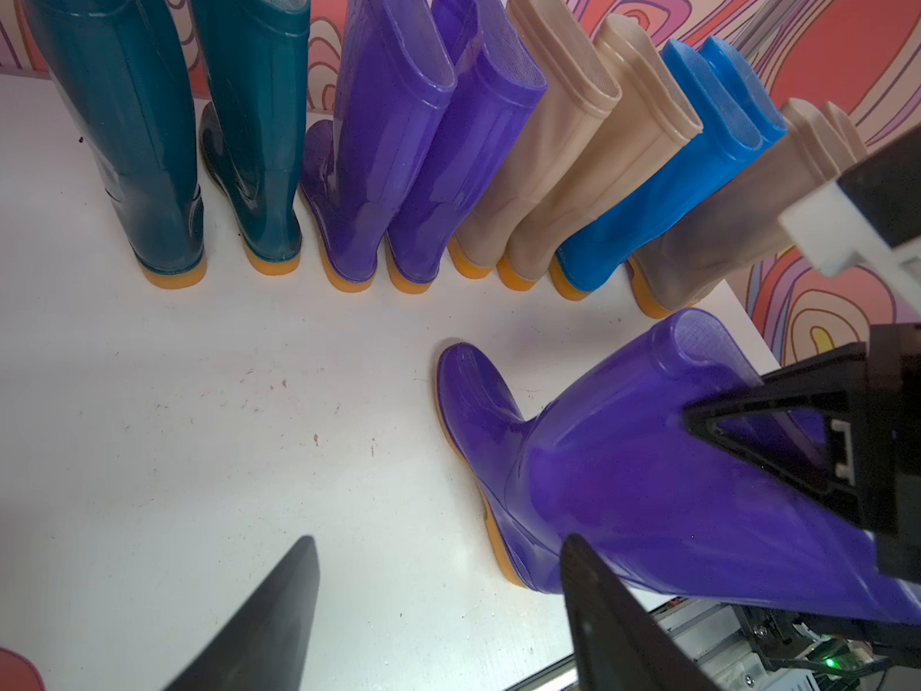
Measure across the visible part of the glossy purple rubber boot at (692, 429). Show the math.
Actual size ~ 16.4 cm
Edges: (679, 594), (703, 312)
Size in the image = sqrt((703 - 679)**2 + (594 - 312)**2) = 283 px
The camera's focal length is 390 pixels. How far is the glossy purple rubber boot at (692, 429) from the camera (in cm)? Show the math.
Depth = focal length * actual size / size in the image = 390 * 16.4 / 283 = 22.6 cm
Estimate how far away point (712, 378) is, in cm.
21.1
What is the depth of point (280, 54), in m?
0.238
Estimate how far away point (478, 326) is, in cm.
50.5
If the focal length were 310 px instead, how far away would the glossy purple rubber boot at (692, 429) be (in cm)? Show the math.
Depth = focal length * actual size / size in the image = 310 * 16.4 / 283 = 18.0 cm
